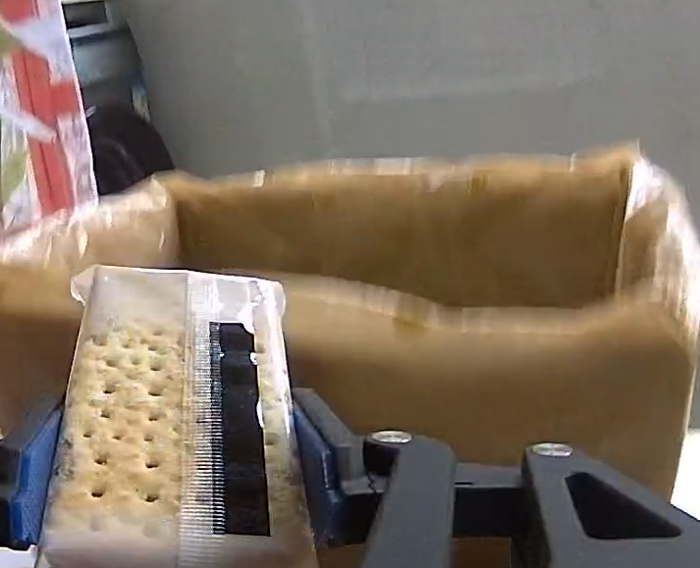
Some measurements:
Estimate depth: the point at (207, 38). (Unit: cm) 149.5 centimeters
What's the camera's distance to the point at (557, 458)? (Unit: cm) 9.3 centimeters
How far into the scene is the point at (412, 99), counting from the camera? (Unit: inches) 57.6 inches
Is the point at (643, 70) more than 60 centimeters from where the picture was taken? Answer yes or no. yes
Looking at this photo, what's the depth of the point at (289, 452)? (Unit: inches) 4.9 inches
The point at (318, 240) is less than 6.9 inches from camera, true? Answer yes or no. no
